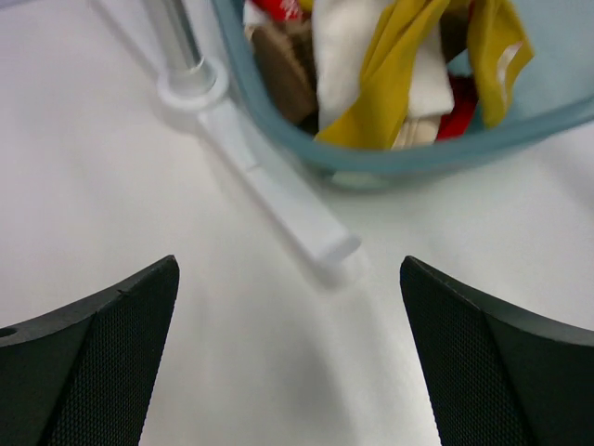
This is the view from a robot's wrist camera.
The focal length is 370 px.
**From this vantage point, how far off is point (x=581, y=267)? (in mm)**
231

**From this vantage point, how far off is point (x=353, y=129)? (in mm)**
207

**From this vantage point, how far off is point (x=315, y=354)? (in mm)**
207

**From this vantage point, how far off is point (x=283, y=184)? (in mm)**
235

